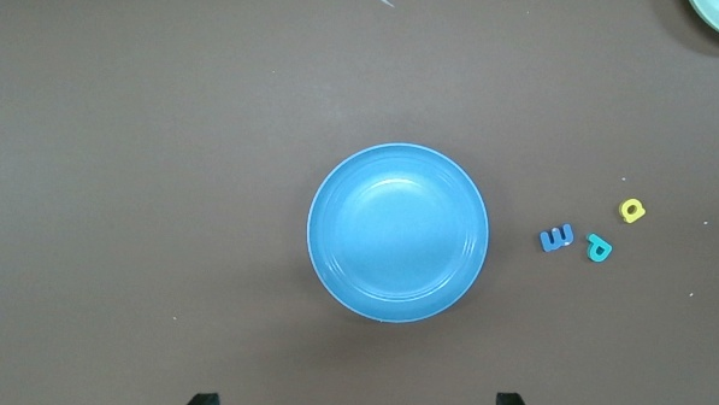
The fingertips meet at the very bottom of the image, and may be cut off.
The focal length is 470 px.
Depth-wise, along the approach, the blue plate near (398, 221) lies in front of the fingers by 37 cm.
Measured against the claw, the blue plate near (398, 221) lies right.
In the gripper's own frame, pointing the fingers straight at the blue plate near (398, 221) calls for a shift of 2 cm to the right and 4 cm up.
